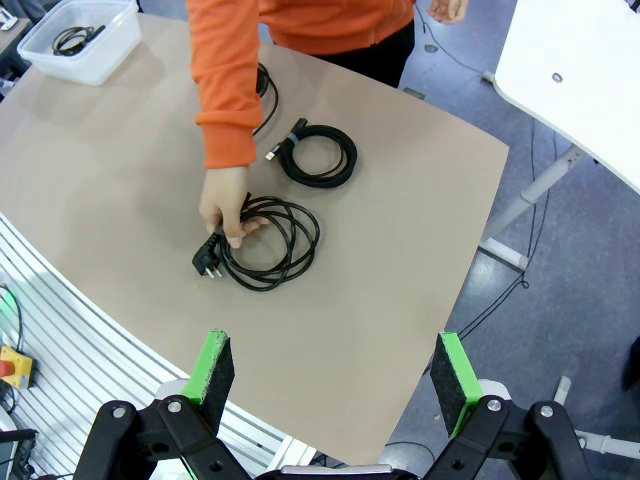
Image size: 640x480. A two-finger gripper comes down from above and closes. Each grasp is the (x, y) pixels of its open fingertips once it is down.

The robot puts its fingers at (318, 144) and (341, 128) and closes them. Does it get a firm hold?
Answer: Yes

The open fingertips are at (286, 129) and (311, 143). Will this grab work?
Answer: No

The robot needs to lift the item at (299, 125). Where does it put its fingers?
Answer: [[295, 197], [310, 164]]

